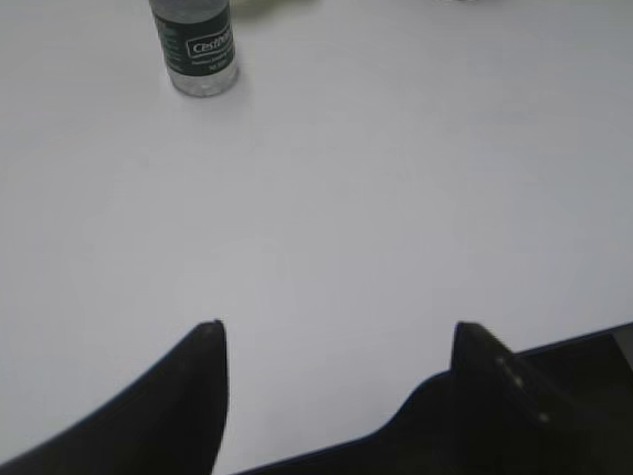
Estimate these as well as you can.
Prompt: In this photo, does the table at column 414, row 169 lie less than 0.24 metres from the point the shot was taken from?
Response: nope

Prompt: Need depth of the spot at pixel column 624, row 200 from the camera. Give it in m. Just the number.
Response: 0.407

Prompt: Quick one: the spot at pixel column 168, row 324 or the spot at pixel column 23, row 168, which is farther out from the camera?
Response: spot at pixel column 23, row 168

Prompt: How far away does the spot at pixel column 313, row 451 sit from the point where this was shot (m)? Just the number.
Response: 0.303

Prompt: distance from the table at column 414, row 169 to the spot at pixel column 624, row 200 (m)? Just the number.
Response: 0.158

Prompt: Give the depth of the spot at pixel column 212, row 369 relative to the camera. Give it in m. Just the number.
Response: 0.107

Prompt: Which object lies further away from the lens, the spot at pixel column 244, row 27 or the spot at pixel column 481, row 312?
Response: spot at pixel column 244, row 27

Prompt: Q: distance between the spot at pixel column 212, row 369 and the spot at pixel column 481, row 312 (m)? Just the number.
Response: 0.277

